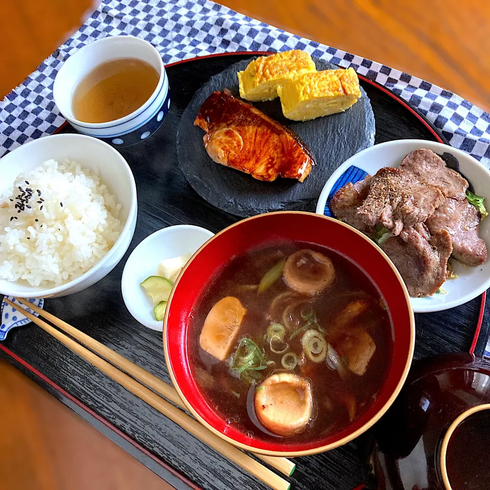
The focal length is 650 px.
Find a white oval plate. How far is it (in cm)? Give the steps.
Location: (150, 262)
Edges: (128, 309), (184, 224)
Size in pixels = sqrt((184 - 128)^2 + (309 - 224)^2) = 102 px
Physical size ≈ 7.0 cm
Depth = focal length * physical size / size in pixels = 650 * 7.0 / 102 = 44.6 cm
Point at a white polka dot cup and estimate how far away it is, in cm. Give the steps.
Location: (126, 123)
Edges: (73, 54), (157, 128)
Size in pixels = sqrt((157 - 73)^2 + (128 - 54)^2) = 112 px
Physical size ≈ 8.6 cm
Depth = focal length * physical size / size in pixels = 650 * 8.6 / 112 = 49.9 cm
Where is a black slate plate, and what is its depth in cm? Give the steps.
Location: (279, 191)
Edges: (180, 165), (373, 138)
Size in pixels = sqrt((373 - 180)^2 + (165 - 138)^2) = 195 px
Physical size ≈ 14.4 cm
Depth = focal length * physical size / size in pixels = 650 * 14.4 / 195 = 48.0 cm
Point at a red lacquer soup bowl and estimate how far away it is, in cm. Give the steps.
Location: (271, 236)
Edges: (163, 342), (406, 293)
Size in pixels = sqrt((406 - 163)^2 + (342 - 293)^2) = 248 px
Physical size ≈ 14.2 cm
Depth = focal length * physical size / size in pixels = 650 * 14.2 / 248 = 37.2 cm
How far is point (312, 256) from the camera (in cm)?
39.4
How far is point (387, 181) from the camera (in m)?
0.426
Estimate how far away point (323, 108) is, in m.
0.480
